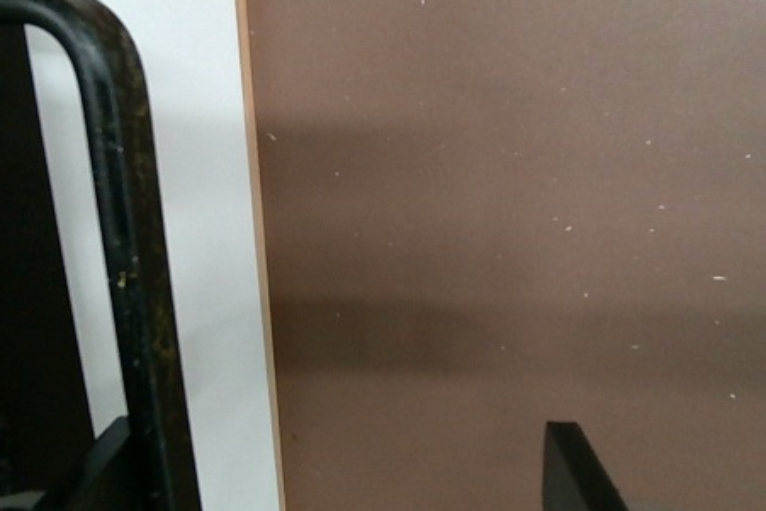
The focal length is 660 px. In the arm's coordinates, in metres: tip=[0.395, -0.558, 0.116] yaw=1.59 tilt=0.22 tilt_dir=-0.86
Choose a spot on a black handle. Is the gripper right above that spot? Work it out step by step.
Black handle: at (124, 221)
Spot straight below the gripper: (417, 289)
Offset right in the picture ≈ -0.030 m
Offset up in the picture ≈ 0.071 m
Picture right, in the arm's axes = (cos(yaw), sin(yaw)) = (cos(1.59), sin(1.59)) = (-0.019, 1.000)
Picture up, in the arm's axes = (-sin(yaw), cos(yaw)) = (-1.000, -0.019)
Move = offset right * picture right + offset up * picture up = -0.030 * (-0.019, 1.000) + 0.071 * (-1.000, -0.019) = (-0.070, -0.031) m
Goal = tip + move = (0.395, -0.558) + (-0.070, -0.031) = (0.325, -0.589) m
Length of the move = sqrt((-0.070)^2 + (-0.031)^2) = 0.077 m
Lined up (within 0.02 m)? 0.077 >= 0.02, so no
